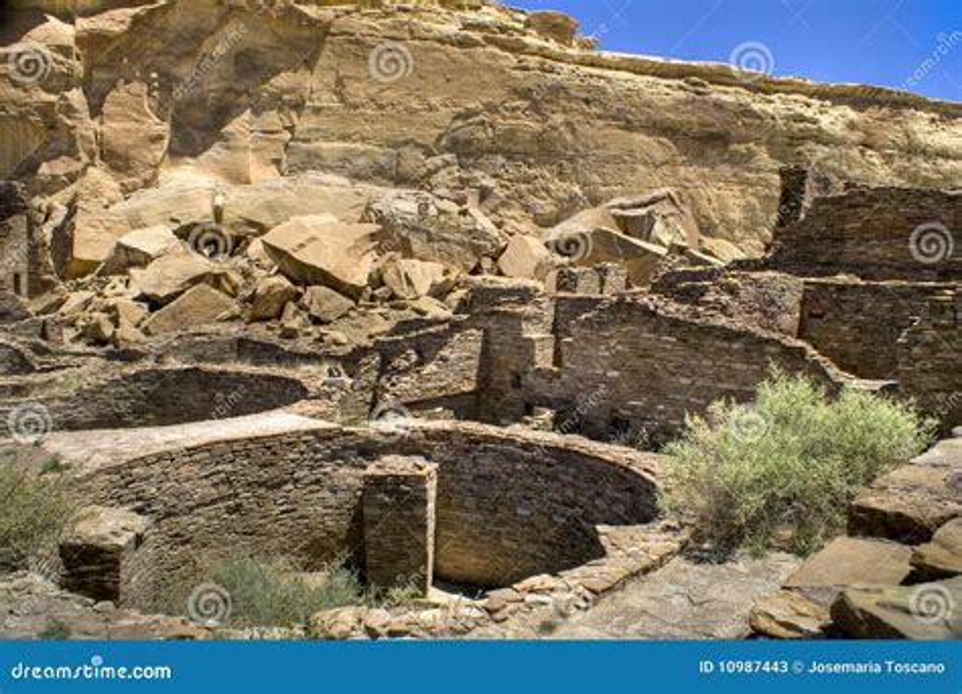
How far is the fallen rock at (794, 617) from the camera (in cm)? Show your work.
Edge pixels: (748, 615), (829, 615)
Real span ≈ 33.4 cm
Span in pixels = 829 − 748 = 81 px
Focal length ≈ 830 px
Distance = focal length × real span ÷ span in pixels = 830 × 33.4 ÷ 81 = 342.2 cm
